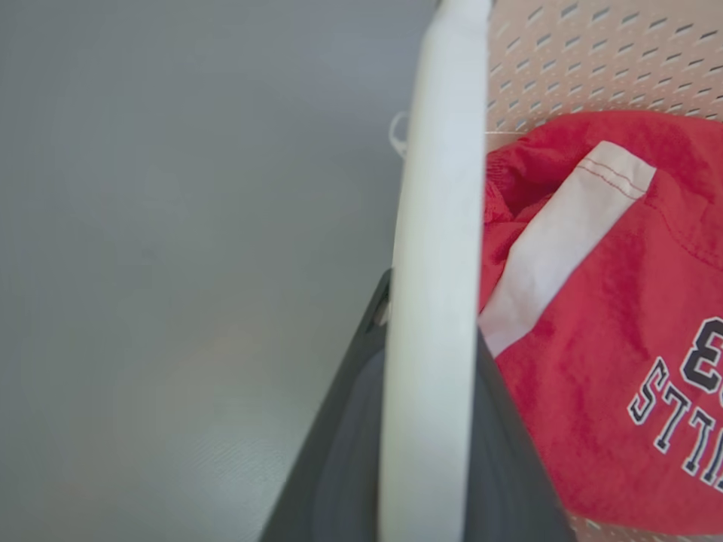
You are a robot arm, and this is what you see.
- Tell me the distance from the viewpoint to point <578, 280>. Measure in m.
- around 0.134 m
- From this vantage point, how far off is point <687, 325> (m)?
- around 0.124 m
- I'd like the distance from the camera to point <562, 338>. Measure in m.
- around 0.130 m
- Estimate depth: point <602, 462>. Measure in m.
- around 0.119 m
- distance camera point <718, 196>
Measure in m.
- around 0.135 m
